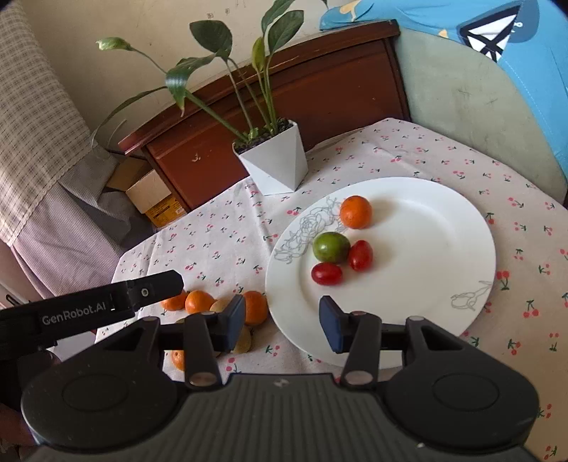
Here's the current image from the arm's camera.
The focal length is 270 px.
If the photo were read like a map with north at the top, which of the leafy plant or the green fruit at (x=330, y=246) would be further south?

The green fruit.

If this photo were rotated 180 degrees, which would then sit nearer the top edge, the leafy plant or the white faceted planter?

The white faceted planter.

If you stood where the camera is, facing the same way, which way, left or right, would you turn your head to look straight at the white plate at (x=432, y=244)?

Right.

